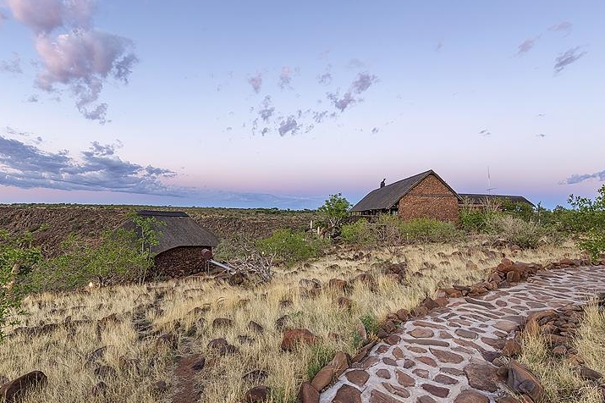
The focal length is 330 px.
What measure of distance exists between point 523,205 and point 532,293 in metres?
27.9

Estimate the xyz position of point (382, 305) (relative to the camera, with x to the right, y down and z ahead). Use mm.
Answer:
(1655, 2146, 6815)

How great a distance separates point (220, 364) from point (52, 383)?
2.25 metres

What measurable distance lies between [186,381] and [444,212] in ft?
105

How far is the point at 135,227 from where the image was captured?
18.6m

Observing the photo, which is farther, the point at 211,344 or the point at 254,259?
the point at 254,259

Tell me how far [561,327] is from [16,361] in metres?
8.78

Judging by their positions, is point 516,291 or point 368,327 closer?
point 368,327

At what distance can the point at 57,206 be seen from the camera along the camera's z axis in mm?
69302

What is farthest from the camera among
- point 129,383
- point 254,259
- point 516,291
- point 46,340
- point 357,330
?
point 254,259

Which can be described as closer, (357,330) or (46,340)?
(357,330)

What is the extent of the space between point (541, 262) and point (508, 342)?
829cm

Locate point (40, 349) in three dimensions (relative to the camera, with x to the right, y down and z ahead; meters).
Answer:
(-4.83, 2.73, 5.96)

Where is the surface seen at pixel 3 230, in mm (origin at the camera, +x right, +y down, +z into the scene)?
(-6288, 623, 6751)

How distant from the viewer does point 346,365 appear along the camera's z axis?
422 centimetres

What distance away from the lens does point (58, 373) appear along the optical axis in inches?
186

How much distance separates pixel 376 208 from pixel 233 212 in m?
45.5

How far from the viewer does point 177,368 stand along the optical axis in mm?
4952

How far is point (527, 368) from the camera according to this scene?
3957mm

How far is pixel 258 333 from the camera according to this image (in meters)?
5.92

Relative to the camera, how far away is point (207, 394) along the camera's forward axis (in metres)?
3.82

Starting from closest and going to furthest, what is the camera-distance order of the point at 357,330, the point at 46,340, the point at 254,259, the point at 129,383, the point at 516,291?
the point at 129,383 → the point at 357,330 → the point at 46,340 → the point at 516,291 → the point at 254,259

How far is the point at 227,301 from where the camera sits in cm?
849
